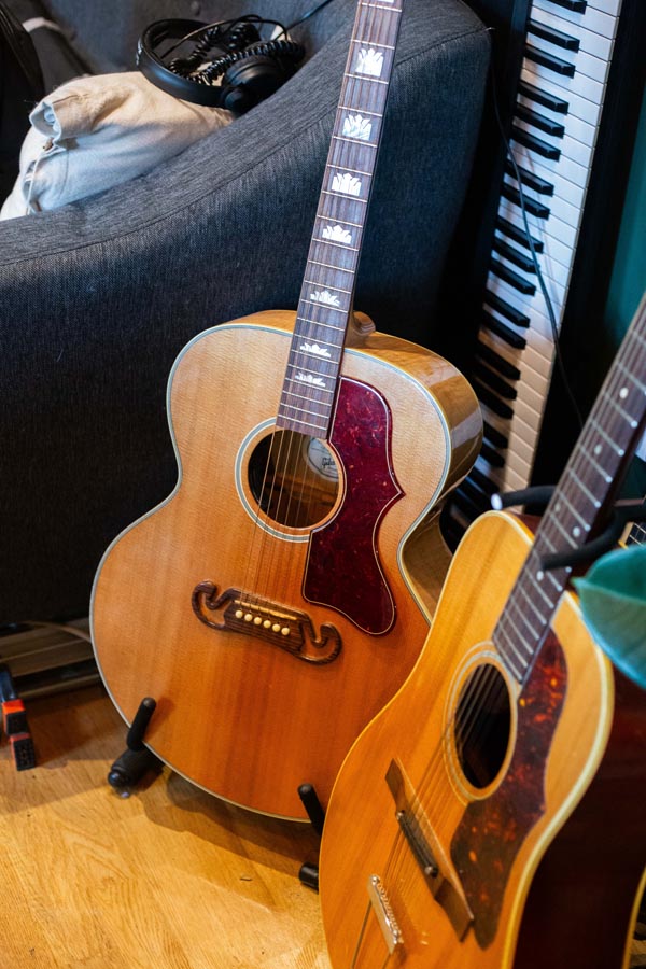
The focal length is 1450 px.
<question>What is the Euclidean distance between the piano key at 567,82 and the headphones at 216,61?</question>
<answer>0.58 m</answer>
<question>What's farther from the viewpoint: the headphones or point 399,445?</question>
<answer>the headphones</answer>
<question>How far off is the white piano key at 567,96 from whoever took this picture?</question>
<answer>2.08 m</answer>
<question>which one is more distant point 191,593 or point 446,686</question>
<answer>point 191,593</answer>
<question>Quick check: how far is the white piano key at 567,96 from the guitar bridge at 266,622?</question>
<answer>0.87 m</answer>
